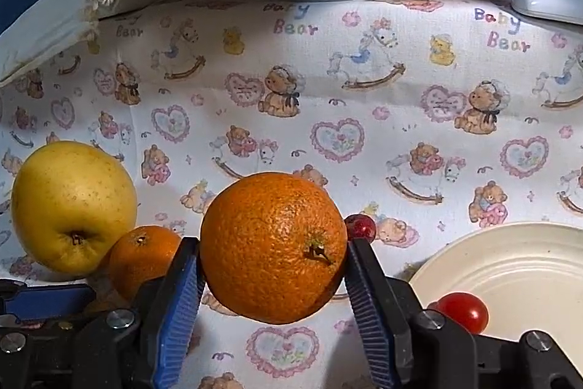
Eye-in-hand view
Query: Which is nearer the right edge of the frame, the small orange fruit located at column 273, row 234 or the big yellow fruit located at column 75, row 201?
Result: the small orange fruit
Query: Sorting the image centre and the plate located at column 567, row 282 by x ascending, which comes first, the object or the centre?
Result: the centre
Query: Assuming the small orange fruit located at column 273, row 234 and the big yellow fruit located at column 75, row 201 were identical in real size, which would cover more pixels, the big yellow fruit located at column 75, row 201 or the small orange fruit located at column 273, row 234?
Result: the small orange fruit
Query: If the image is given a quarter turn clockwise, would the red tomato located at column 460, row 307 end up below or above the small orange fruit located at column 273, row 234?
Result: below
